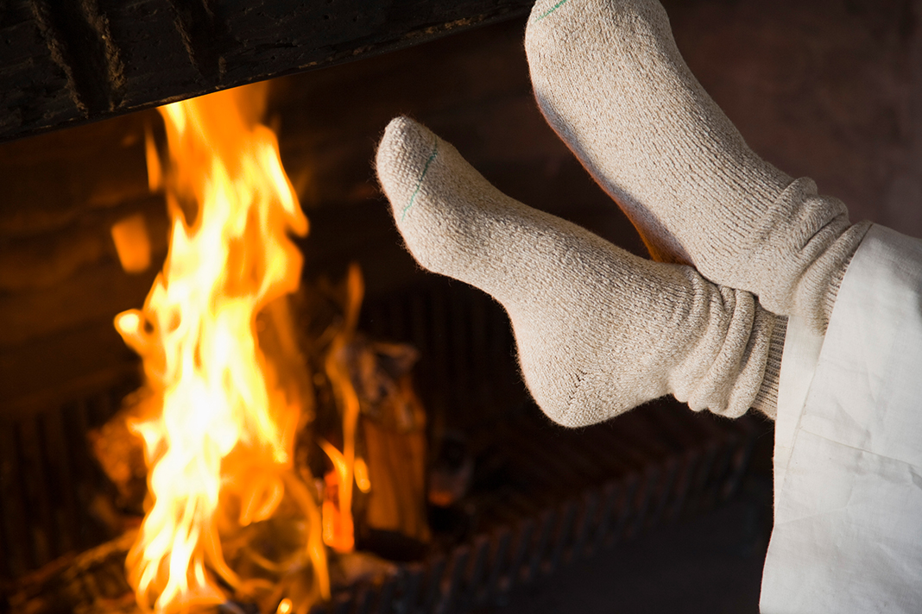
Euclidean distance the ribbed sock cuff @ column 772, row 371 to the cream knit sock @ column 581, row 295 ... 15 cm
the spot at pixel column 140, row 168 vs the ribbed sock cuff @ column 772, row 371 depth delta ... 40 cm
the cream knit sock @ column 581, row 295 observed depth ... 86 cm
